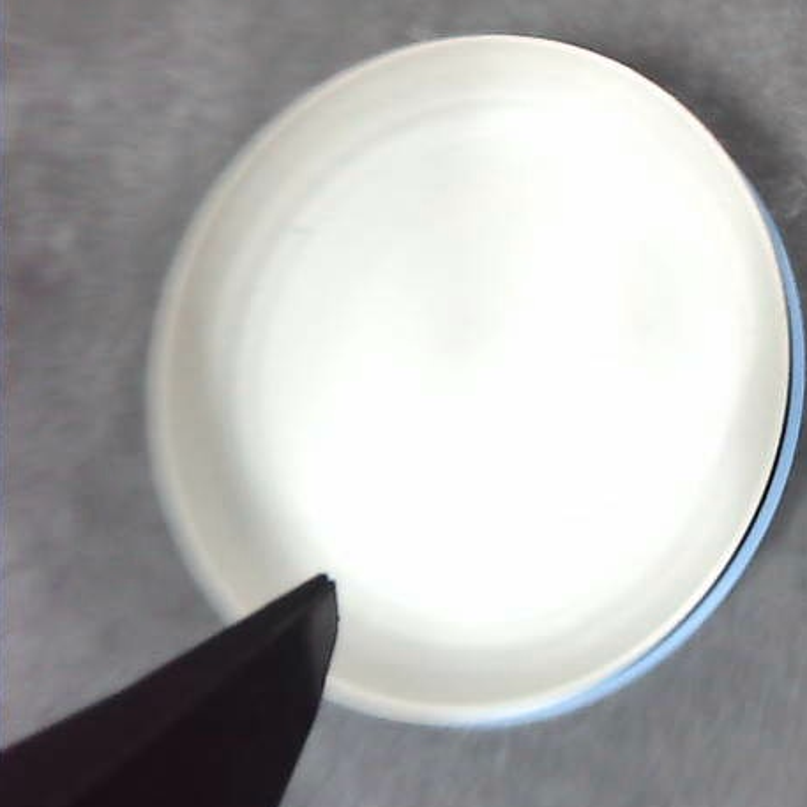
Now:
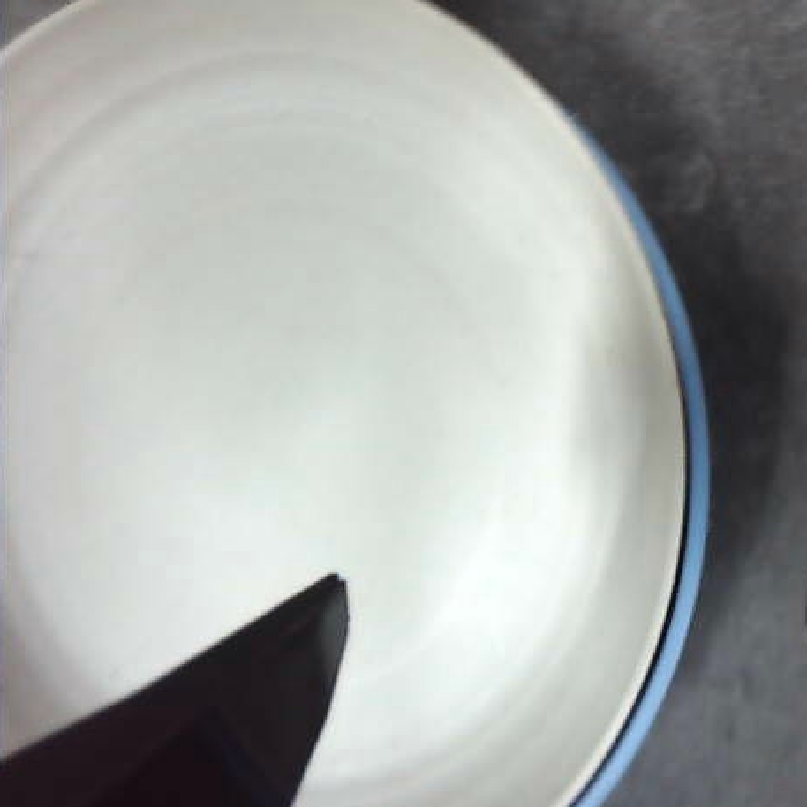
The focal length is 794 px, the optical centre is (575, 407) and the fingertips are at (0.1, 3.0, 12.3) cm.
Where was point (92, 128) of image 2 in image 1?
[366, 143]
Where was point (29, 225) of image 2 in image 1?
[307, 209]
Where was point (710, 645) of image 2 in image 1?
[792, 522]
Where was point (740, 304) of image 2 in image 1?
out of view
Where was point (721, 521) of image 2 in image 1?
[804, 433]
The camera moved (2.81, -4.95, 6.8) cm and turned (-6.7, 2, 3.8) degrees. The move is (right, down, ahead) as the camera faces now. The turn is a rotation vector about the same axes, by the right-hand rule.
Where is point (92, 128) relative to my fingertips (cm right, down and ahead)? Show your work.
Match in image 1: (366, 143)
Lens distortion: small
Corrected for the turn = (366, 143) rotated by (6.7, -2, -3.8) degrees = (304, 48)
Parallax in x = 304 - 92 = 212 px
Pixels from centre = 304 - 575 = -271 px
Depth = (focal length * move right - pixels from centre * move ahead) / parallax = (794 * 2.81 - (-271) * 6.8) / 212 = (2231.14 - (-1842.8)) / 212 = 4073.94 / 212 = 19.2 cm
Right of the camera = (x - centre x) * depth / focal length = (92 - 575) * 19.2 / 794 = -11.7 cm
Down from the camera = (y - centre y) * depth / focal length = (128 - 407) * 19.2 / 794 = -6.7 cm
Offset = (right, down, depth) - fingertips = (-11.7, -6.7, 19.2) - (0.1, 3.0, 12.3) = (-11.8, -9.7, 6.9) cm
Between the fingers? no
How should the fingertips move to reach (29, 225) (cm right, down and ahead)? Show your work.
Match in image 1: (307, 209)
Lens distortion: small
Corrected for the turn = (307, 209) rotated by (6.7, -2, -3.8) degrees = (249, 124)
Parallax in x = 249 - 29 = 220 px
Pixels from centre = 249 - 575 = -326 px
Depth = (focal length * move right - pixels from centre * move ahead) / parallax = (794 * 2.81 - (-326) * 6.8) / 220 = (2231.14 - (-2216.8)) / 220 = 4447.94 / 220 = 20.2 cm
Right of the camera = (x - centre x) * depth / focal length = (29 - 575) * 20.2 / 794 = -13.9 cm
Down from the camera = (y - centre y) * depth / focal length = (225 - 407) * 20.2 / 794 = -4.6 cm
Offset = (right, down, depth) - fingertips = (-13.9, -4.6, 20.2) - (0.1, 3.0, 12.3) = (-14.0, -7.6, 7.9) cm
Between the fingers? no
